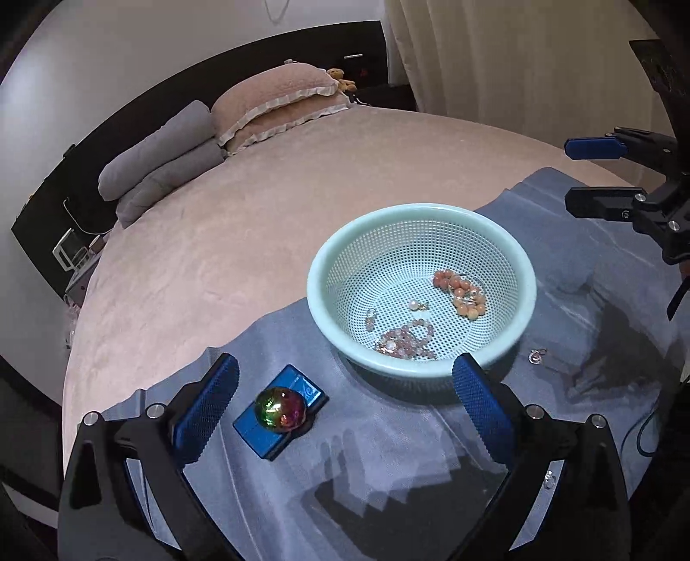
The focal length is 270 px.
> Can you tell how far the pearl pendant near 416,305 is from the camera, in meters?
It's roughly 0.279 m from the lens.
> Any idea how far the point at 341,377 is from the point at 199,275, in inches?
13.1 in
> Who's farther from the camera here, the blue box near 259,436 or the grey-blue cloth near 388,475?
The blue box, I'd say.
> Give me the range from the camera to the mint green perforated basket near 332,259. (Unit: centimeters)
I'd say 27.0 cm.
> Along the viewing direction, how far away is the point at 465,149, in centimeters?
Roughly 54.7 cm.
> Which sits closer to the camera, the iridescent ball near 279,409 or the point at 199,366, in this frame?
The iridescent ball near 279,409, it seems.
